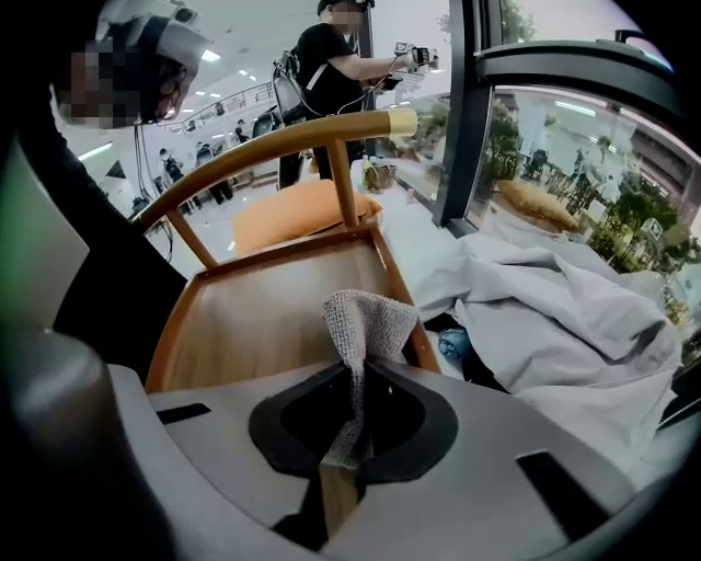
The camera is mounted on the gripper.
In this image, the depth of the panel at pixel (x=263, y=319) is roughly 0.149 m.
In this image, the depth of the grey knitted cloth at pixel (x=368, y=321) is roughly 0.110 m.
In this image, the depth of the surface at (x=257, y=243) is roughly 0.451 m.
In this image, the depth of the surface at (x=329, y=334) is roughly 0.132 m.
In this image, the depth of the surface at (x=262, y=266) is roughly 0.202 m.
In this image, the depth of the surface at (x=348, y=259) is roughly 0.188 m.
